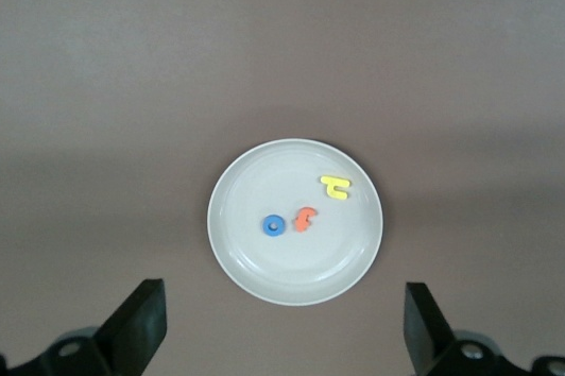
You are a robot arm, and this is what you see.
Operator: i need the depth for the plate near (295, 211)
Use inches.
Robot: 18.9 in.
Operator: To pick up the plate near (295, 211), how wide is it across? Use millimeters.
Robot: 197 mm.
